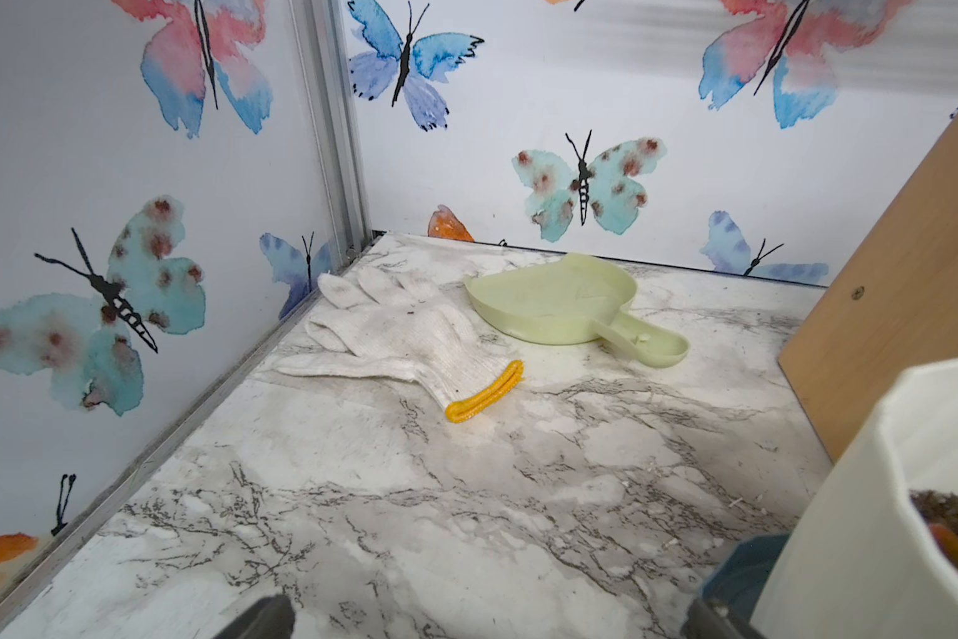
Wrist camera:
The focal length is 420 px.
1. What's the camera depth reading for the pot near x=897, y=494?
about 89 millimetres
2. Does the TCP fall short of the green scoop near x=559, y=300 after 500 millimetres along its heading?
no
3. how far the glove near x=403, y=337 from gripper fingers
about 235 millimetres
4. which direction should the robot hand go, and how much, to face the pot near x=897, y=494 straight on
right: 87 millimetres and up: 28 millimetres
5. how far sideways is the green scoop near x=559, y=300 from the tool tip
right: 64 millimetres
